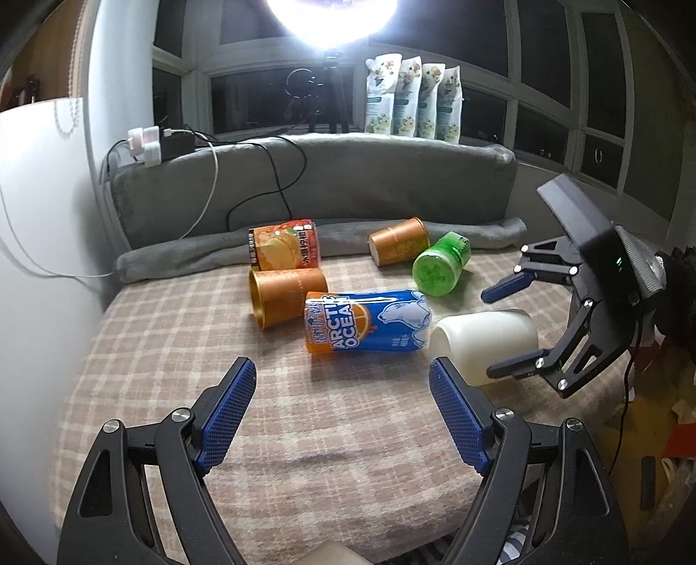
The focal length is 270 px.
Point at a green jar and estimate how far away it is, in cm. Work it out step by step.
Location: (440, 270)
Opposite edges: (427, 248), (459, 280)
Apparent size = sqrt((459 - 427)^2 + (280 - 248)^2) = 45 px
Actual size ≈ 6.0 cm
Distance from the camera = focal length * actual size / apparent size = 270 * 6.0 / 45 = 36.0 cm
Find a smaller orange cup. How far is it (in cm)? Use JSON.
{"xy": [398, 241], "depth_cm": 40.0}
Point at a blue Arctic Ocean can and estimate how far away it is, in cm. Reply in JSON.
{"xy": [368, 320], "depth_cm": 25.3}
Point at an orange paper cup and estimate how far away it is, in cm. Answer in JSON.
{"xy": [287, 296], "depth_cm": 29.1}
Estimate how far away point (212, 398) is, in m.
0.083
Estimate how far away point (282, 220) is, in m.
0.456
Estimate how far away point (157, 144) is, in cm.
31.9
